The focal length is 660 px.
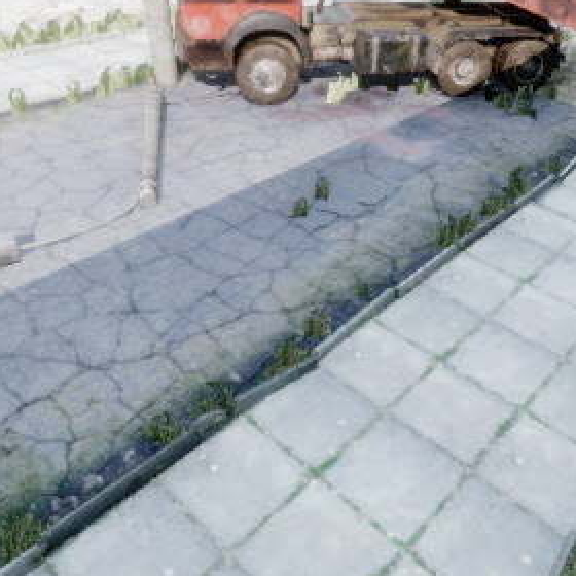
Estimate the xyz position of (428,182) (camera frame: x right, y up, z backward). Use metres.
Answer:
(2.39, 1.81, -10.78)

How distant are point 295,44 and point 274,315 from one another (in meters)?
7.21

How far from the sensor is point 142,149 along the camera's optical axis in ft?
36.4

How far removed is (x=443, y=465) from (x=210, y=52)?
29.8 feet

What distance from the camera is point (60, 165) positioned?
11130 millimetres

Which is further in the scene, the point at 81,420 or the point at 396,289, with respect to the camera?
the point at 396,289

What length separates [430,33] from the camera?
13.5 meters

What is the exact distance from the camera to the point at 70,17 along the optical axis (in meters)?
17.3

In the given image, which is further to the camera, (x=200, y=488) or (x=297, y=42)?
(x=297, y=42)

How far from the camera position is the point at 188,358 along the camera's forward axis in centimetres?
756

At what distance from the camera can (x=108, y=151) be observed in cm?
1158

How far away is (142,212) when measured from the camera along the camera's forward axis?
392 inches

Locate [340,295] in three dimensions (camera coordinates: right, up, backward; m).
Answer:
(0.69, -0.03, -8.41)

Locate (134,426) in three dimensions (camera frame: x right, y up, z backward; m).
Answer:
(-1.41, -1.23, -6.86)

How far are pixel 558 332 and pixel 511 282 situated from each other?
1004 mm

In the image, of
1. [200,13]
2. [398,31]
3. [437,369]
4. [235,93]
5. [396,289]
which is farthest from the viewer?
[235,93]

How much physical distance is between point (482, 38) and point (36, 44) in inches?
424

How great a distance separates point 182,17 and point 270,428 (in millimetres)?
8385

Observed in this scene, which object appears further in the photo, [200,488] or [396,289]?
[396,289]

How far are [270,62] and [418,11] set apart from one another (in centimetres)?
384

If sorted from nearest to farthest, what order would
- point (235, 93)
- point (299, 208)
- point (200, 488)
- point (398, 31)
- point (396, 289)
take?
point (200, 488), point (396, 289), point (299, 208), point (398, 31), point (235, 93)

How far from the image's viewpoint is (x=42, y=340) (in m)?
7.82

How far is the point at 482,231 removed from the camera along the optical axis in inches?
370
